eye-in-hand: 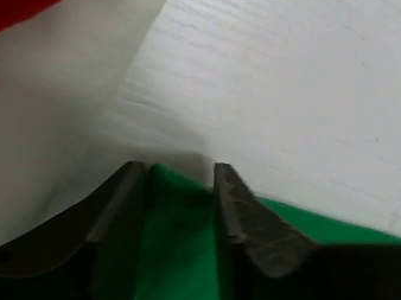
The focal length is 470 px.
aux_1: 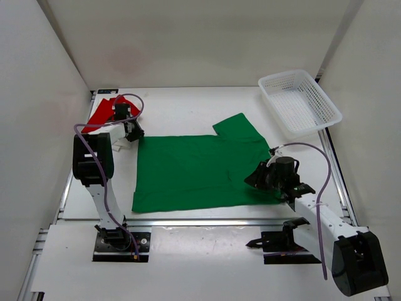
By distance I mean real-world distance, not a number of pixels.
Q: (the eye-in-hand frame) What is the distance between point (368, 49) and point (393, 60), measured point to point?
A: 1.2cm
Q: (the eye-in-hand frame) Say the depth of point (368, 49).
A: 16.4cm
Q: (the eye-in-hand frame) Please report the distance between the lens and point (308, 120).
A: 16.6cm
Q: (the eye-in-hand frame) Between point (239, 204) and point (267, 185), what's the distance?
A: 6.7cm
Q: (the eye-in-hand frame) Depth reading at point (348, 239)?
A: 19.0cm
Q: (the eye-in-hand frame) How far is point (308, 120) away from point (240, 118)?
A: 2.6cm
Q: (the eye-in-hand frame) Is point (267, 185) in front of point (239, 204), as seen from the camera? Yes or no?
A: no
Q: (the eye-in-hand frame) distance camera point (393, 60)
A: 16.9cm
